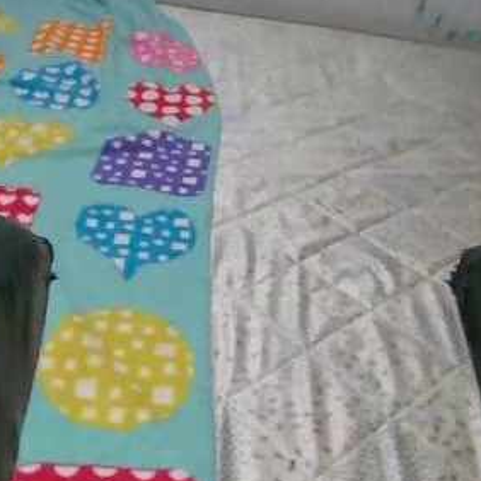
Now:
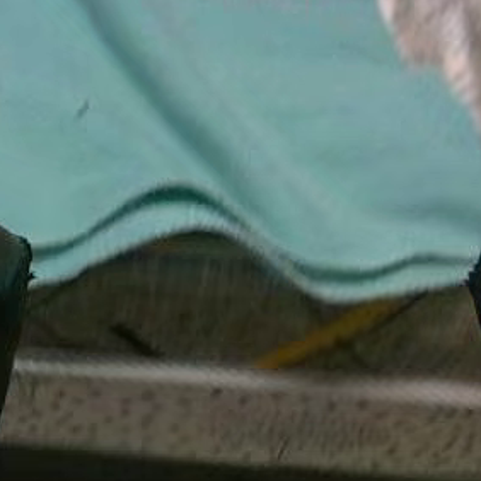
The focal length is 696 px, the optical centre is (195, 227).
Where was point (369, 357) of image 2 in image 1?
out of view
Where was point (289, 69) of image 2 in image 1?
out of view
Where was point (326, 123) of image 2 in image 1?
out of view
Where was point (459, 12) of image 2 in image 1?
out of view
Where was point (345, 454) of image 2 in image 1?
out of view
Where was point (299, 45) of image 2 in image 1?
out of view
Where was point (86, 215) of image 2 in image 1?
out of view
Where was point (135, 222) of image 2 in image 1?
out of view
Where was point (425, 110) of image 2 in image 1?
out of view
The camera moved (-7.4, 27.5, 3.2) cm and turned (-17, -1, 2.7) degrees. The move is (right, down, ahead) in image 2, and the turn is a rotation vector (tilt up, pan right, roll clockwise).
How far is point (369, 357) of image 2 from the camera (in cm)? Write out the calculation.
In image 1: out of view, so can't triangulate
Depth ≈ 32.6 cm
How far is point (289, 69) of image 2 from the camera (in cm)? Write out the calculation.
In image 1: out of view, so can't triangulate
Depth ≈ 37.8 cm
